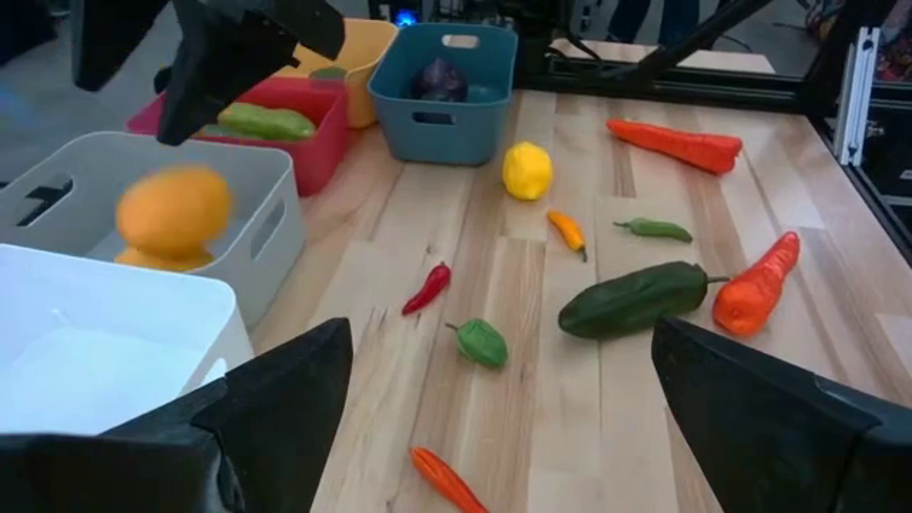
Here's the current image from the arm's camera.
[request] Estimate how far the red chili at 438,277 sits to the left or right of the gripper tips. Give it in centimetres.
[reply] 2.9 to the left
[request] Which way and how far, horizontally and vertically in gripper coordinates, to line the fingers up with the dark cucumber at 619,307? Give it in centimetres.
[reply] 10.4 to the right and 9.0 down
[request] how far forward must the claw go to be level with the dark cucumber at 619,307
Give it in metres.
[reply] 0.207
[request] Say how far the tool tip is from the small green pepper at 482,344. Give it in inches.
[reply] 8.4
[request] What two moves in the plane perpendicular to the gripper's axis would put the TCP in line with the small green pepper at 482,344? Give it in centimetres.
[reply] 0.4 to the right and 10.8 down
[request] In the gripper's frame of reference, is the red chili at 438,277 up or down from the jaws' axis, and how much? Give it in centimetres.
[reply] 8.5 down
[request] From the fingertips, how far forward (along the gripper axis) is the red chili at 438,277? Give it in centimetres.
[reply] 25.2
